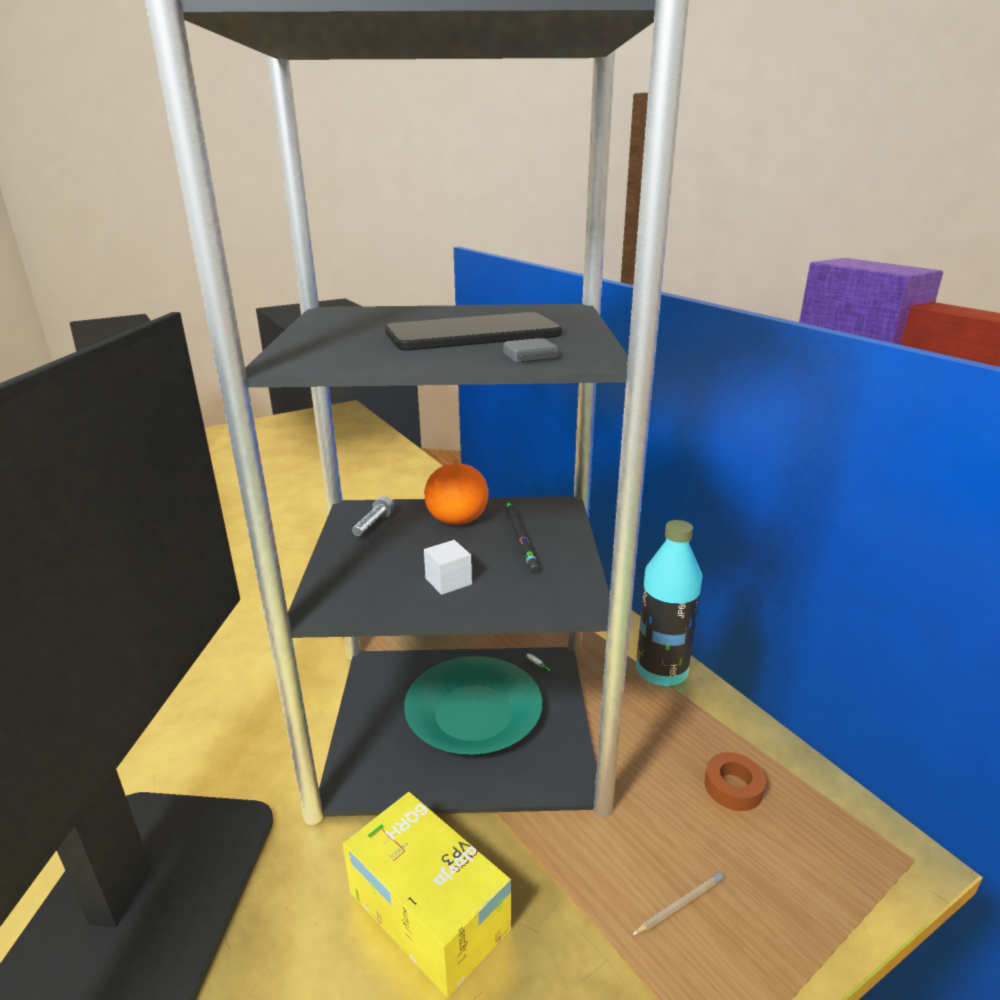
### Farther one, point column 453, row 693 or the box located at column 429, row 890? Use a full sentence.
Between the box located at column 429, row 890 and point column 453, row 693, the one that lies farther from the camera is point column 453, row 693.

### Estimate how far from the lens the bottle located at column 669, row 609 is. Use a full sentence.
The distance between the lens and the bottle located at column 669, row 609 is 81.6 centimeters.

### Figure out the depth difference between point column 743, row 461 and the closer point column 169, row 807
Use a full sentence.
The distance from the camera to point column 743, row 461 exceeds that to point column 169, row 807 by 47.0 centimeters.

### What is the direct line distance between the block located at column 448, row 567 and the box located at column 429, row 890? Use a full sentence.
A straight line from the block located at column 448, row 567 to the box located at column 429, row 890 would be 26.3 centimeters long.

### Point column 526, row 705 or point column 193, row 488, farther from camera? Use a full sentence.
Ranking point column 526, row 705 and point column 193, row 488 by depth, the farther comes out as point column 526, row 705.

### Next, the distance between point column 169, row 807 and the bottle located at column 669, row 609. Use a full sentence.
The distance of point column 169, row 807 from the bottle located at column 669, row 609 is about 57.1 centimeters.

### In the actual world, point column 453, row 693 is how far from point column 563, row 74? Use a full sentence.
In the real scene, point column 453, row 693 and point column 563, row 74 are separated by 272.8 centimeters, point to point.

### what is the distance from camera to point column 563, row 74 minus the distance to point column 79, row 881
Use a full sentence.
Taking point column 79, row 881 as the reference, point column 563, row 74 is farther away by 219.3 centimeters.

